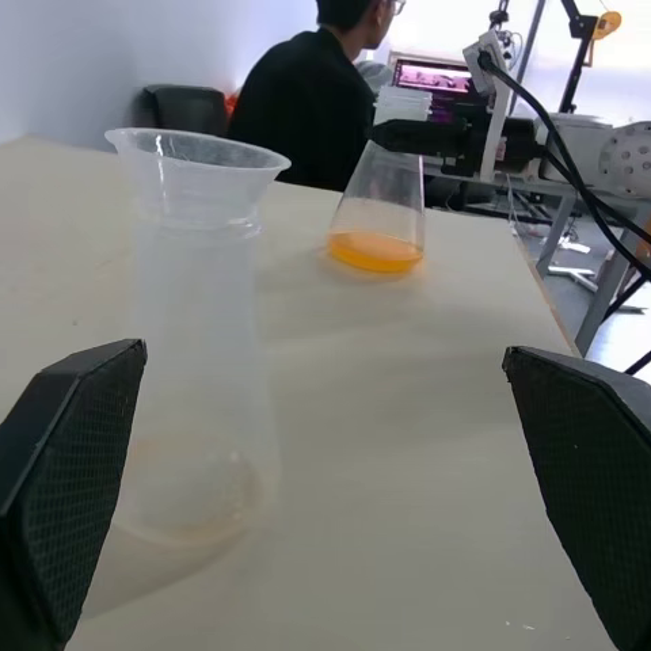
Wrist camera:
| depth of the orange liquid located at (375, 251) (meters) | 0.473 |
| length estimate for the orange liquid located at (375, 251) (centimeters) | 8.2 |
